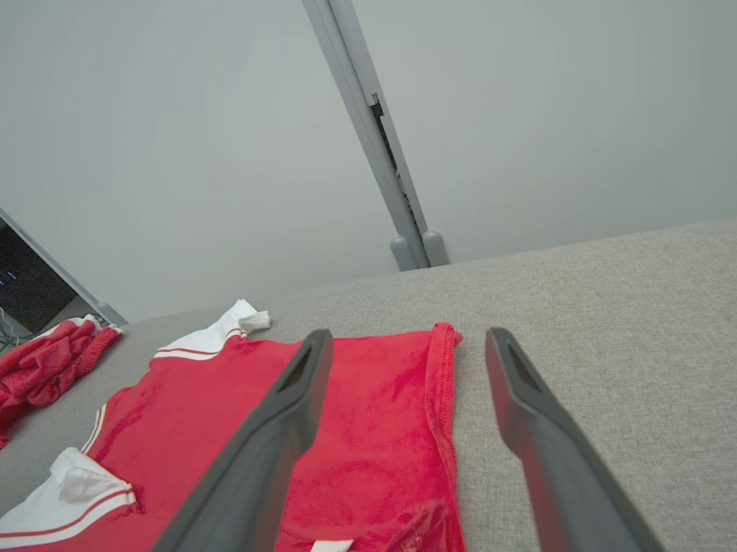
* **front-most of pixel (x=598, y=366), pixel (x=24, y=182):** pixel (x=598, y=366)
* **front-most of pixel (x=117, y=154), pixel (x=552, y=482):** pixel (x=552, y=482)
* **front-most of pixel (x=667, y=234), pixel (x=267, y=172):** pixel (x=667, y=234)
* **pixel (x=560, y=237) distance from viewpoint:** 26.5 inches
